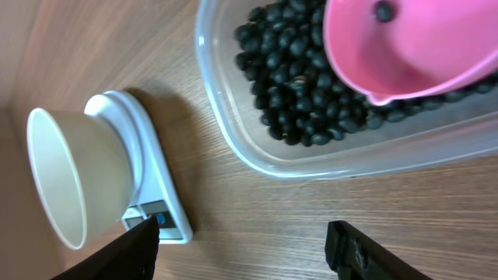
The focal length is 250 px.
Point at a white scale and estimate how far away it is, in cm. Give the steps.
Location: (113, 106)
Edges: (107, 92), (163, 243)
Apparent size = √((163 - 107)² + (243 - 92)²) = 161 px
Actual size ≈ 21.2 cm
Distance from the camera = focal length · actual size / apparent size = 250 · 21.2 / 161 = 32.9 cm
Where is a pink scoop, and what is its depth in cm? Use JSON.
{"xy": [417, 55], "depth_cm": 11.6}
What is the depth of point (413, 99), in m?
0.122
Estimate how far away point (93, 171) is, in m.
0.253
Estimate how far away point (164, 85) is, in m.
0.293
